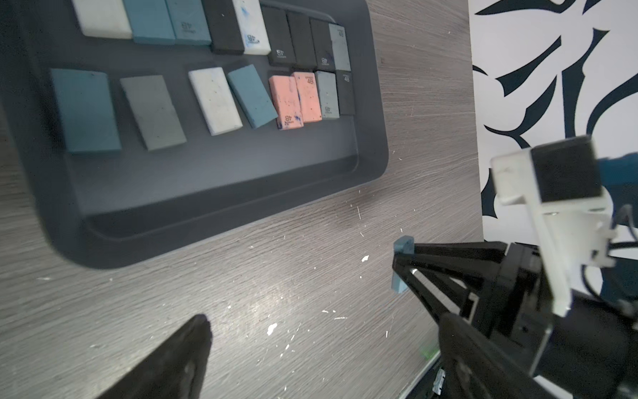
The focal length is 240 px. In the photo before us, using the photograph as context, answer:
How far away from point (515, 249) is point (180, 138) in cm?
25.8

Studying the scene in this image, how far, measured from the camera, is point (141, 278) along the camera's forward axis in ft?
0.56

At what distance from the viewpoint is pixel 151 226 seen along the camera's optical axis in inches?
6.84

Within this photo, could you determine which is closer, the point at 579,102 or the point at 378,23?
the point at 378,23

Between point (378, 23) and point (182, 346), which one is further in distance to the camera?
point (378, 23)

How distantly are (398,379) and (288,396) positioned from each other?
19.9 centimetres

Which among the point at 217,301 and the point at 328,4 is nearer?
the point at 217,301

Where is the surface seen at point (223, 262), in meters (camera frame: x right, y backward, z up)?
(-0.081, -0.206, -0.050)

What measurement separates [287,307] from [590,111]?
24.35 inches

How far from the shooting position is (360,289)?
0.31m

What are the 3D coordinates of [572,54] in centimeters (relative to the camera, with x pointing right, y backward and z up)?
(47.1, -43.2, 25.2)

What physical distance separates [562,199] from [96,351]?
0.29m

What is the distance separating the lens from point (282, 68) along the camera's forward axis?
0.23m

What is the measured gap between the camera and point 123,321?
0.548 feet

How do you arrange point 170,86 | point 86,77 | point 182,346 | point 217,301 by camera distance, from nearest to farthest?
point 182,346
point 86,77
point 170,86
point 217,301

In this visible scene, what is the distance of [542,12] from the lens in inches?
17.68

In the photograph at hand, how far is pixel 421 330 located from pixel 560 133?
454mm

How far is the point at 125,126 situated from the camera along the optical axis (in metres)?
0.16

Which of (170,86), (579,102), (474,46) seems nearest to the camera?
(170,86)

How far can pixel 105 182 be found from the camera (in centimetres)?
15.9

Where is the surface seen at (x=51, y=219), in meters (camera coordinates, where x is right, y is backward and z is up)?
(-0.136, -0.122, -0.010)

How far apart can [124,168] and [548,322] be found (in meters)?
0.27

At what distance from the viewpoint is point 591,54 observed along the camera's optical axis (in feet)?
1.37
